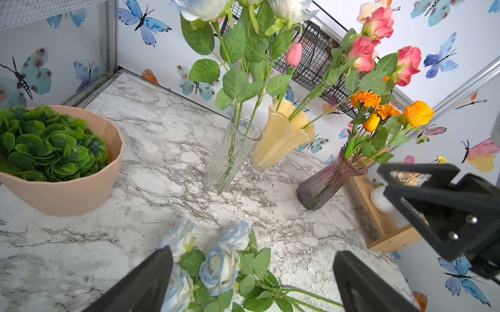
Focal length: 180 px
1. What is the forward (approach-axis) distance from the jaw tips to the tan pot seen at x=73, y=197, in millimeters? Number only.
136
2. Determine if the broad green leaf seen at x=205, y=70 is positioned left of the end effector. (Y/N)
Y
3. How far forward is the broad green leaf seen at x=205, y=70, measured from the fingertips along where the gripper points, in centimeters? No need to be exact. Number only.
24
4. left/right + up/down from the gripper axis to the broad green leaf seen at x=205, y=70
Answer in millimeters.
left: 72; up: 80
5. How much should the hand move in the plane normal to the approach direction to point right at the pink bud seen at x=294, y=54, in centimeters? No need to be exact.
right: 10; up: 11
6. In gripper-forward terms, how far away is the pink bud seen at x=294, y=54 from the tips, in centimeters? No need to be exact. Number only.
39
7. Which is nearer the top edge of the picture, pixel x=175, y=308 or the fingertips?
the fingertips
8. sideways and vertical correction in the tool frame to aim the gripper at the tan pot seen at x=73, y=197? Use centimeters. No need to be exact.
left: 25; down: 7
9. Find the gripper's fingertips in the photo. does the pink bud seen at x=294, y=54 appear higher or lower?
higher
